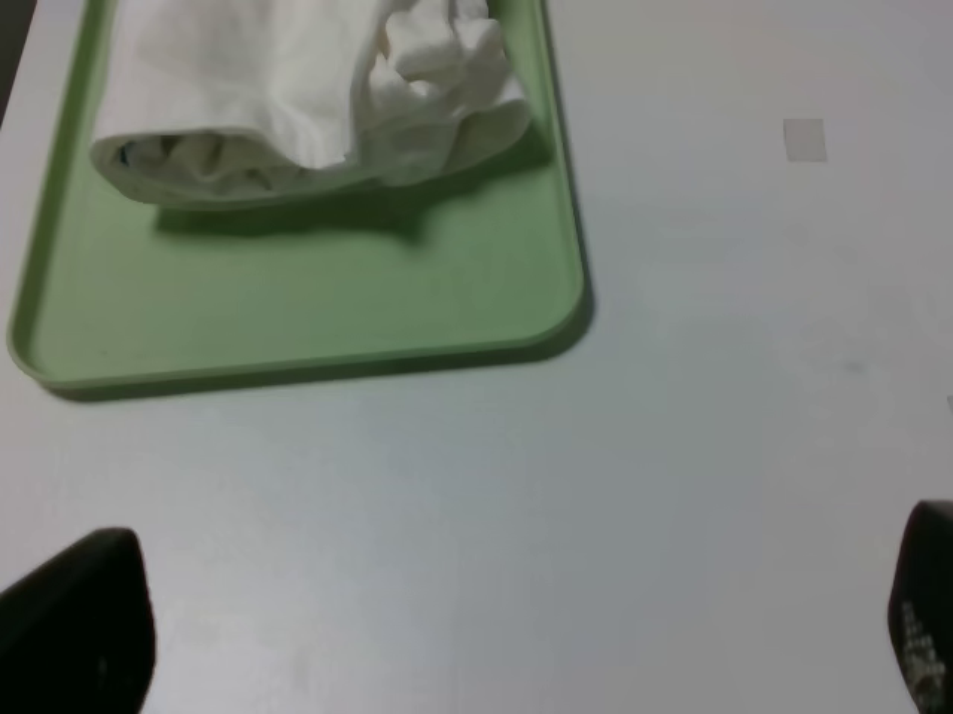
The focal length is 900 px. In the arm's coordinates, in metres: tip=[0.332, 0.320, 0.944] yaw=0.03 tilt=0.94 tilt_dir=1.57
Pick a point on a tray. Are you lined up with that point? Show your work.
Tray: at (298, 307)
Spot straight below the gripper: below the picture
Offset right in the picture: about -0.077 m
Offset up in the picture: about 0.198 m
Picture right, in the arm's axes = (cos(yaw), sin(yaw)) = (cos(0.03), sin(0.03)) = (1.000, 0.030)
Picture up, in the arm's axes = (-sin(yaw), cos(yaw)) = (-0.030, 1.000)
Move = offset right * picture right + offset up * picture up = -0.077 * (1.000, 0.030) + 0.198 * (-0.030, 1.000) = (-0.083, 0.196) m
Target = tip + move = (0.332, 0.320) + (-0.083, 0.196) = (0.249, 0.516) m
Distance to move = sqrt((-0.083)^2 + 0.196^2) = 0.213 m
Lined up (within 0.02 m)? 0.213 >= 0.02, so no
